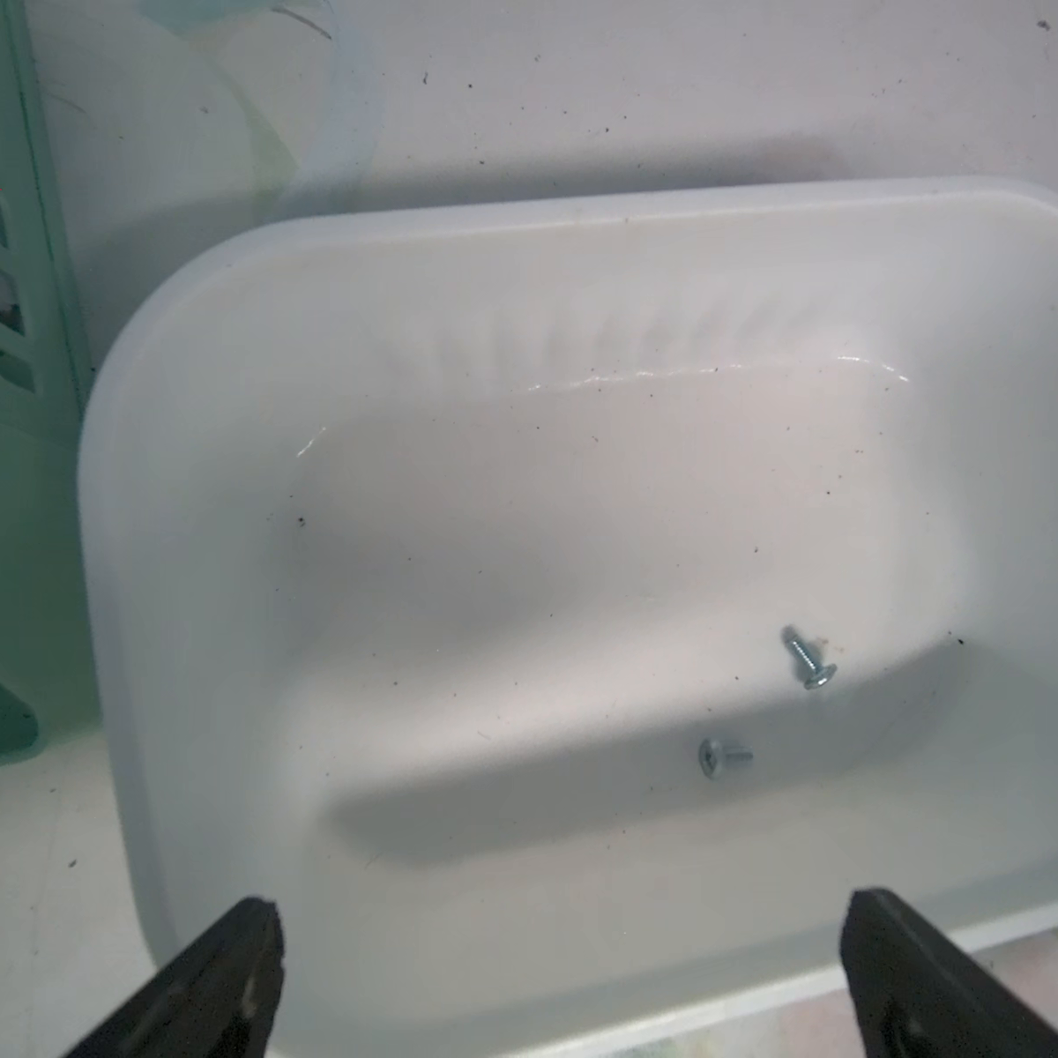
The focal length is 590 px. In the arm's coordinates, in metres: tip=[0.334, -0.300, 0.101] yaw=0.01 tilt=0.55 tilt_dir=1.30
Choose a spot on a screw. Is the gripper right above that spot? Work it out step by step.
Screw: at (822, 674)
Where the gripper would land: (520, 755)
Offset right in the picture ≈ 0.099 m
Offset up in the picture ≈ 0.022 m
Picture right, in the arm's axes = (cos(yaw), sin(yaw)) = (cos(0.01), sin(0.01)) = (1.000, 0.010)
Picture up, in the arm's axes = (-sin(yaw), cos(yaw)) = (-0.010, 1.000)
Move = offset right * picture right + offset up * picture up = 0.099 * (1.000, 0.010) + 0.022 * (-0.010, 1.000) = (0.099, 0.023) m
Target = tip + move = (0.334, -0.300) + (0.099, 0.023) = (0.433, -0.277) m
Distance to move = sqrt(0.099^2 + 0.023^2) = 0.102 m
Lined up (within 0.02 m)? 0.102 >= 0.02, so no
